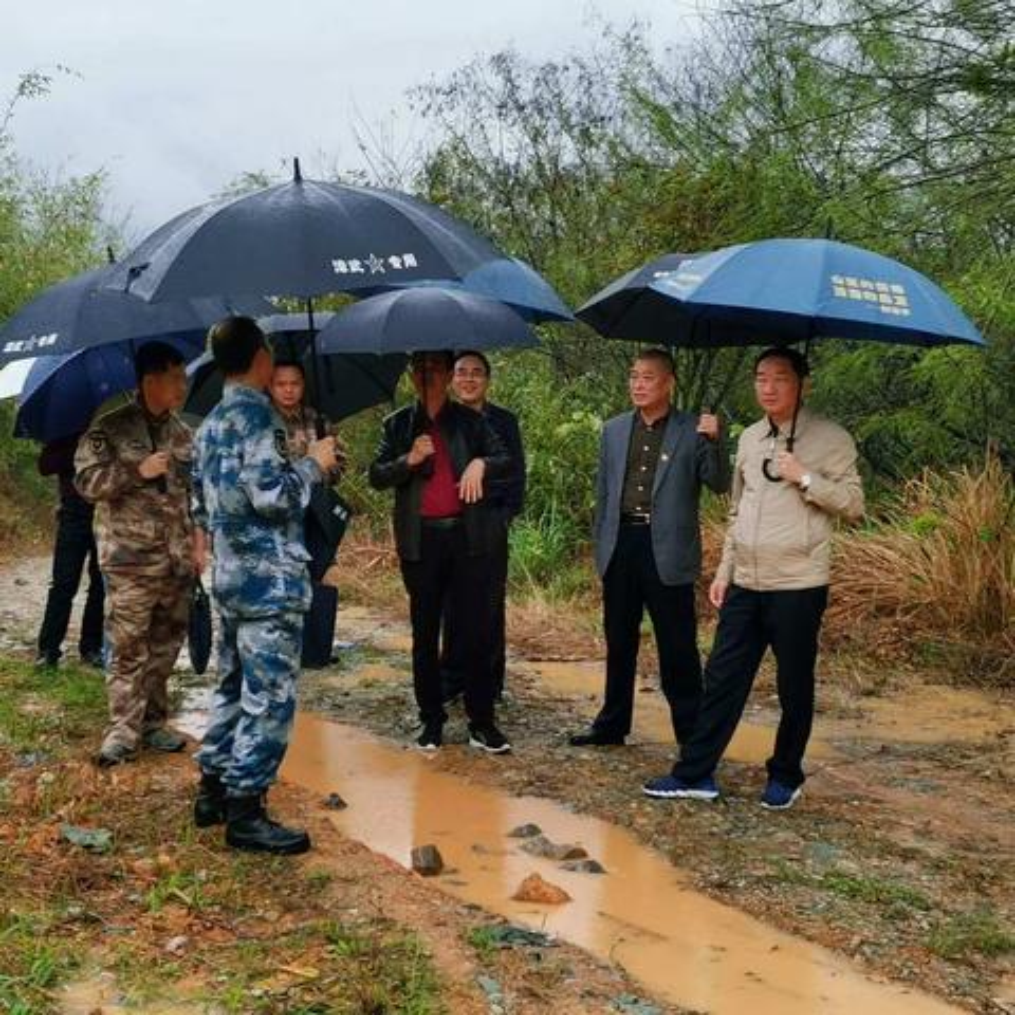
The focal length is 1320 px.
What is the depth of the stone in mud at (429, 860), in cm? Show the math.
Edge pixels: (410, 860), (443, 860)
True size ≈ 10.7 cm
Size in pixels = 443 - 410 = 33 px
Distance from the camera = focal length * true size / size in pixels = 1320 * 10.7 / 33 = 428.0 cm
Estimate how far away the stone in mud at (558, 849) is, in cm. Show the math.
Edge pixels: (524, 841), (586, 857)
True size ≈ 22.0 cm
Size in pixels = sqrt((586 - 524)^2 + (857 - 841)^2) = 64 px
Distance from the camera = focal length * true size / size in pixels = 1320 * 22.0 / 64 = 453.8 cm
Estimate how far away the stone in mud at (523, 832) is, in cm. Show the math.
Edge pixels: (507, 834), (541, 828)
True size ≈ 12.1 cm
Size in pixels = sqrt((541 - 507)^2 + (834 - 828)^2) = 35 px
Distance from the camera = focal length * true size / size in pixels = 1320 * 12.1 / 35 = 456.3 cm
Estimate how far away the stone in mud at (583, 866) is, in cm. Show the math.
Edge pixels: (561, 862), (604, 869)
True size ≈ 14.5 cm
Size in pixels = sqrt((604 - 561)^2 + (869 - 862)^2) = 44 px
Distance from the camera = focal length * true size / size in pixels = 1320 * 14.5 / 44 = 435.0 cm
